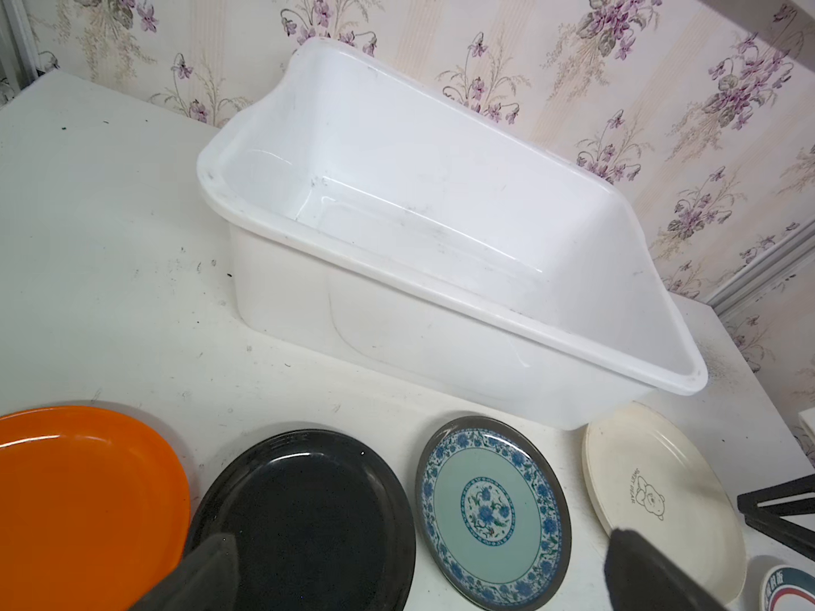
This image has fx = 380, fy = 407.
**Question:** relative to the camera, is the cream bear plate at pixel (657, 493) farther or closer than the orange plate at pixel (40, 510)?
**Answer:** farther

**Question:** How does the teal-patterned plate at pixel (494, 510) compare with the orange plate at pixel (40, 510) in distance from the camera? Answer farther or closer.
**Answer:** farther

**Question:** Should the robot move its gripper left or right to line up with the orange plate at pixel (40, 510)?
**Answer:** left

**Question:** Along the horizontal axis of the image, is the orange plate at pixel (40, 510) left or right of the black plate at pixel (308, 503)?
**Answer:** left

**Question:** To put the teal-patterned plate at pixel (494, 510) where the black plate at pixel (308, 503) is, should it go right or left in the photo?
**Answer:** left

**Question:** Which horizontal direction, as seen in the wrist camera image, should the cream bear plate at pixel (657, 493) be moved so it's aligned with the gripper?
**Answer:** left

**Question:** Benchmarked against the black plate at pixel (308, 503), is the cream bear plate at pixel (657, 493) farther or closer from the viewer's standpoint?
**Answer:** farther

